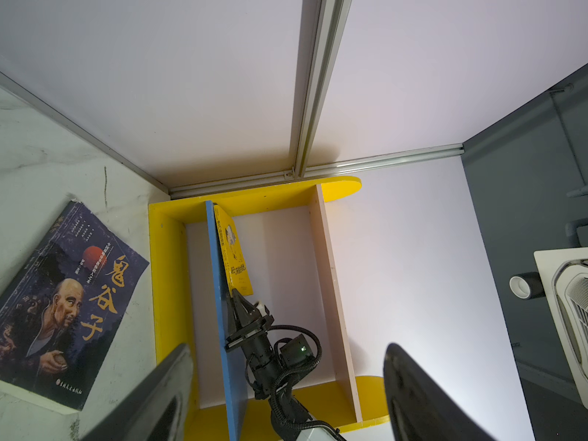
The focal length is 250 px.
> Checking: how far is the spot at (x=3, y=131) from my camera right now? Roughly is fine.
~27 centimeters
> I'd like the distance from the camera to the portrait book at (x=58, y=301). Roughly is fine.
~30 centimeters
> I need the actual distance from the spot at (x=3, y=131) to the portrait book at (x=58, y=301), not the on-screen one. Roughly is fine.
~19 centimeters
> Check the photo: how much farther is the spot at (x=407, y=218) than the spot at (x=279, y=391)? Roughly is fine.
~32 centimeters
> Give me the depth of the spot at (x=467, y=32). Roughly is fine.
~36 centimeters
